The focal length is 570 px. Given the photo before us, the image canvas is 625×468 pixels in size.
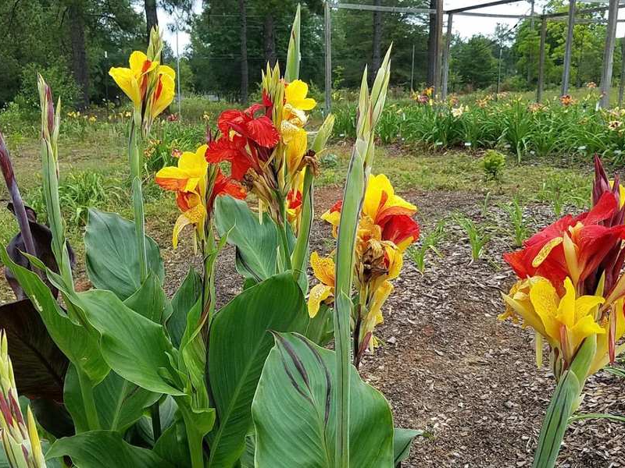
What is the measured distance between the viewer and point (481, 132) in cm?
676

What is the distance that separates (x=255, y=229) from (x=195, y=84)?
2807cm

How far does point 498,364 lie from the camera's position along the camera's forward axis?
223 centimetres

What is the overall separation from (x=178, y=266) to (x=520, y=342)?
197 centimetres

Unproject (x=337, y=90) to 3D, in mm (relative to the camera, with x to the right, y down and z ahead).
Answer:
(864, -4981, 19888)

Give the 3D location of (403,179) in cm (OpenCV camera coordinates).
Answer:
(86, -52, 536)

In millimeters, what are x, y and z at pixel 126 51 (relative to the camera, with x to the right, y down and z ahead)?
(-7309, -7174, 22893)

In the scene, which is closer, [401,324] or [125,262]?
[125,262]

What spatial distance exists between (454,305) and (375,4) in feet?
79.5

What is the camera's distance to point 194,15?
1900 cm

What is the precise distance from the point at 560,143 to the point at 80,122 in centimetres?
891

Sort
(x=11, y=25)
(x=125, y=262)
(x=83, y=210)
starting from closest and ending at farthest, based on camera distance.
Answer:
(x=125, y=262), (x=83, y=210), (x=11, y=25)

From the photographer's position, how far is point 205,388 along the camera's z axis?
1.04 metres

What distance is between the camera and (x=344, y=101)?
540 inches

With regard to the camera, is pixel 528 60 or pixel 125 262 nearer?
pixel 125 262

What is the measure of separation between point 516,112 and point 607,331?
697cm

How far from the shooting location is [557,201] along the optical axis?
3.47 meters

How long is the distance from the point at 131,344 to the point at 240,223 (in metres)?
0.55

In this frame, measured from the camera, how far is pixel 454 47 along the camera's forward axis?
31.2 m

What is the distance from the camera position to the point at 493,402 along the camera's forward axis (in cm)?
198

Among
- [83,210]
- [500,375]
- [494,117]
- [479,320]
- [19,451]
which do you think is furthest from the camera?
[494,117]

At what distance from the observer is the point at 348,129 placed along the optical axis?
860cm

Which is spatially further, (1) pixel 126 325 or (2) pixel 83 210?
(2) pixel 83 210
